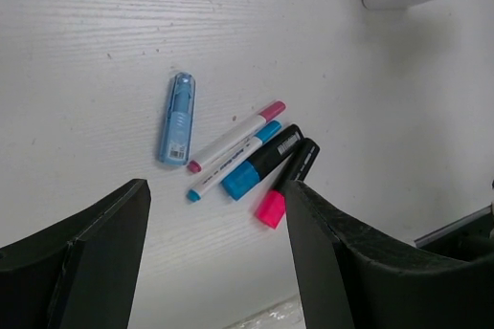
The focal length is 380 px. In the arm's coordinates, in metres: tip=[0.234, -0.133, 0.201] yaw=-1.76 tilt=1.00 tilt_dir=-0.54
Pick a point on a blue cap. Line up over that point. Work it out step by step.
Blue cap: pixel (269, 131)
Spot straight below the gripper: (117, 170)
Offset right in the image ≈ 0.152 m
Offset up in the image ≈ 0.036 m
Image right, in the arm's axes = (cos(yaw), sin(yaw)) = (cos(-1.76), sin(-1.76)) = (-0.188, -0.982)
Image up, in the arm's axes = (-sin(yaw), cos(yaw)) = (0.982, -0.188)
Move = offset right × image right + offset up × image up = 0.152 × (-0.188, -0.982) + 0.036 × (0.982, -0.188) = (0.007, -0.156) m
Target = tip + move = (0.234, -0.133) + (0.007, -0.156) = (0.241, -0.289) m
Distance to move = √(0.007² + (-0.156)²) = 0.156 m
Lined up before moving (within 0.02 m)? 0.156 ≥ 0.02, so no
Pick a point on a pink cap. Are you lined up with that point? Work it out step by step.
Pink cap: pixel (271, 210)
Spot straight below the gripper: (117, 170)
Offset right in the image ≈ 0.153 m
Offset up in the image ≈ -0.045 m
Image right, in the arm's axes = (cos(yaw), sin(yaw)) = (cos(-1.76), sin(-1.76)) = (-0.188, -0.982)
Image up, in the arm's axes = (-sin(yaw), cos(yaw)) = (0.982, -0.188)
Move = offset right × image right + offset up × image up = 0.153 × (-0.188, -0.982) + (-0.045) × (0.982, -0.188) = (-0.073, -0.142) m
Target = tip + move = (0.234, -0.133) + (-0.073, -0.142) = (0.161, -0.275) m
Distance to move = √((-0.073)² + (-0.142)²) = 0.160 m
Lined up (within 0.02 m)? 0.160 ≥ 0.02, so no
